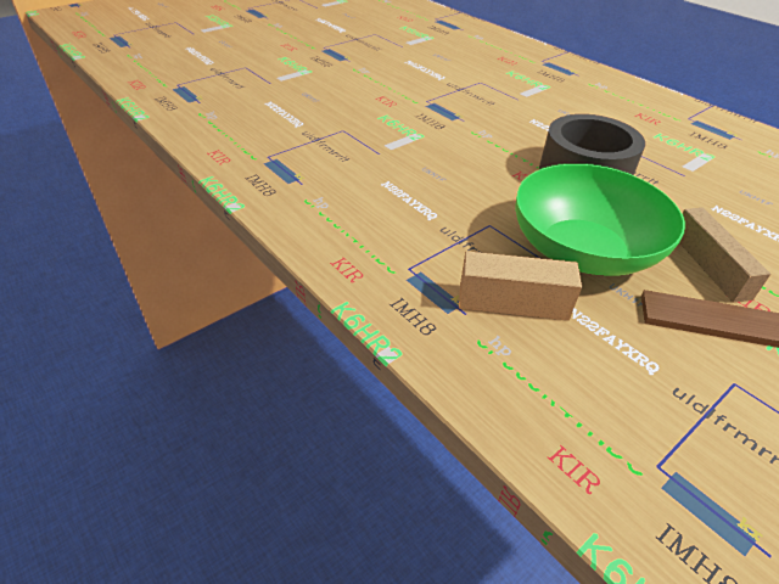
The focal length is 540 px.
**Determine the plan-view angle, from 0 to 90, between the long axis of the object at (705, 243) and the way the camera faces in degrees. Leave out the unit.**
12

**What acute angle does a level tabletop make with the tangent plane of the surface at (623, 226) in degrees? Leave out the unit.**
30

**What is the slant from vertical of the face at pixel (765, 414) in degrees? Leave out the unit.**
90

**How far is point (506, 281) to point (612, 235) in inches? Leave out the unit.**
6.6

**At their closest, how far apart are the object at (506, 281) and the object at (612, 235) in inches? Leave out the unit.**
0.2

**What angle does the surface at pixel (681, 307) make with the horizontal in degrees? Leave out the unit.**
0

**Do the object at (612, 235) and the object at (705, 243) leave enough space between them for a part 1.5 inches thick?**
no

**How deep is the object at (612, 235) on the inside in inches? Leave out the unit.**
1.7

